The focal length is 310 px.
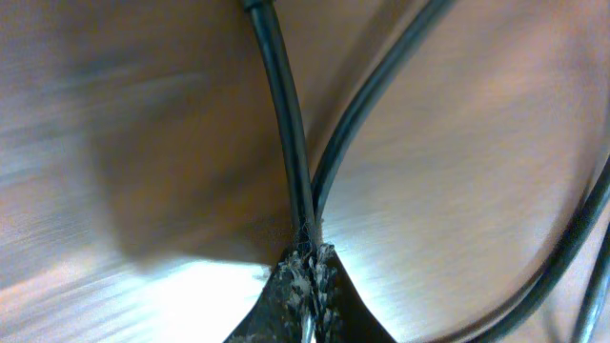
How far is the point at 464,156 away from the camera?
0.351 feet

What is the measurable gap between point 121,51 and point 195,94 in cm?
1.9

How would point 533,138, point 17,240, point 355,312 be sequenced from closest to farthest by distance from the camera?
point 355,312
point 17,240
point 533,138

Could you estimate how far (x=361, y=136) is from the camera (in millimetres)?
96

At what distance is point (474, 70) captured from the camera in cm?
9.7

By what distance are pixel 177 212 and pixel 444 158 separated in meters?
0.088

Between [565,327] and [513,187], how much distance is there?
9.9 centimetres

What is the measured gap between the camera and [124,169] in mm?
84

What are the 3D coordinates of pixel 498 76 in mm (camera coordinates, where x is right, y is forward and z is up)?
(64, 99, 30)

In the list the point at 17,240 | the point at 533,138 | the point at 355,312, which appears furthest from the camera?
the point at 533,138

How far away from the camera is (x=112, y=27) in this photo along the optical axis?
72 millimetres

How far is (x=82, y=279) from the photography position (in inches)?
3.58

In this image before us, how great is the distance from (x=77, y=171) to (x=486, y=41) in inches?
4.87

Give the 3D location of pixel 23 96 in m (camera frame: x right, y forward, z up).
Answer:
(-0.066, 0.073, 0.018)

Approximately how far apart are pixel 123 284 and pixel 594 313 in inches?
8.43

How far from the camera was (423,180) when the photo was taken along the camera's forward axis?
0.349 ft

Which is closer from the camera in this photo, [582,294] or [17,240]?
[17,240]

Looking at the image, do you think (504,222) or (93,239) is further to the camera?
(504,222)

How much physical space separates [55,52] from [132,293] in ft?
0.232

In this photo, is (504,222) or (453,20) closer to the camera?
(453,20)

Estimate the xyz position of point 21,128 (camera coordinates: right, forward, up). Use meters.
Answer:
(-0.069, 0.075, 0.010)

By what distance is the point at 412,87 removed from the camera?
94 millimetres

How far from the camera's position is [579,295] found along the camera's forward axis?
15.0 cm
